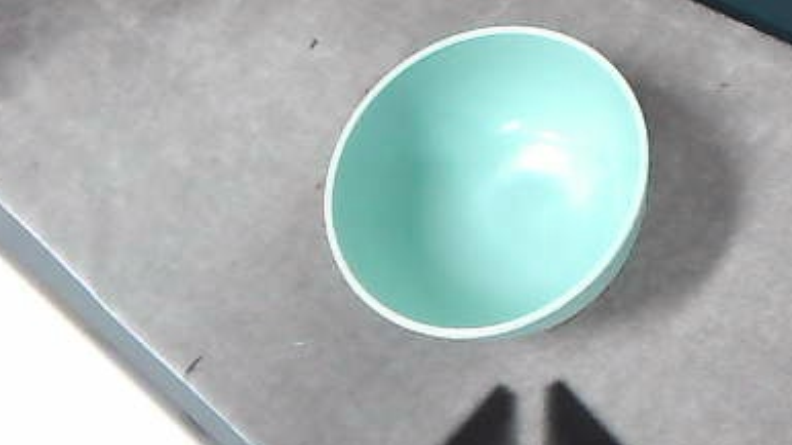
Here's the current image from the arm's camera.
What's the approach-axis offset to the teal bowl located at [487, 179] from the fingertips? 0.26 meters
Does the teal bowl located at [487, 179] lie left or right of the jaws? left
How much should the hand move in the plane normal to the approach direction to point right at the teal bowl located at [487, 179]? left 0.02 meters / down 0.06 meters
